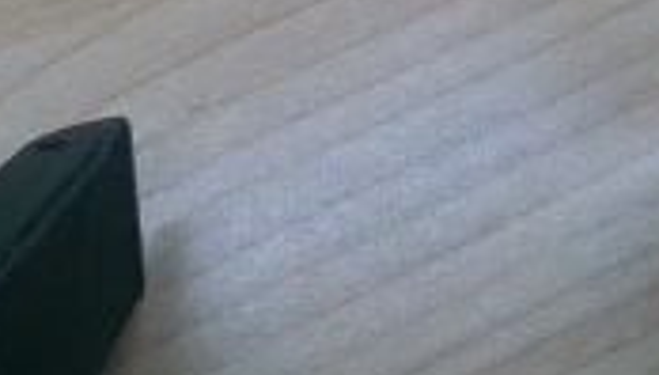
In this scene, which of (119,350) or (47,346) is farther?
(119,350)

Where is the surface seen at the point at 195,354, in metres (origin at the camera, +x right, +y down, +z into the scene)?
(-0.017, 0.021, 0.108)

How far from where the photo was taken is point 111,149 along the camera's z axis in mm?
85

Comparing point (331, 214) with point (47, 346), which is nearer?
point (47, 346)

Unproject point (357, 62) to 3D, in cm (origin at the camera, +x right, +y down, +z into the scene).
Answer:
(0.4, -1.9, 12.4)

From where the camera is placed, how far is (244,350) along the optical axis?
0.356 ft

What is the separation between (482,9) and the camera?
127mm

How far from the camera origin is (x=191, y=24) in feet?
0.42

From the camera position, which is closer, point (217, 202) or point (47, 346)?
point (47, 346)

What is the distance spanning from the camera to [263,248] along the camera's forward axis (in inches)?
4.47

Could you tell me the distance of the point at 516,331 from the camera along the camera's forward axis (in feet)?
0.35

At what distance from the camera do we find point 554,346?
107mm

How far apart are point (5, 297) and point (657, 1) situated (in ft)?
0.34

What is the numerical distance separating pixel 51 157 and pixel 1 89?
0.05 m

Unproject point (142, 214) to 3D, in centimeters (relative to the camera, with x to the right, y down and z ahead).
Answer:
(-2.6, 0.4, 11.7)

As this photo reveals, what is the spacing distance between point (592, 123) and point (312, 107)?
1.62 inches

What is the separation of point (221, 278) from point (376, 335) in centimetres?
2.2

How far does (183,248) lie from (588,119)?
0.200ft

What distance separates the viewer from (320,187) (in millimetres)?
117

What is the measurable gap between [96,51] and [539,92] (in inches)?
2.66

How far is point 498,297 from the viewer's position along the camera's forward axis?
0.11 m
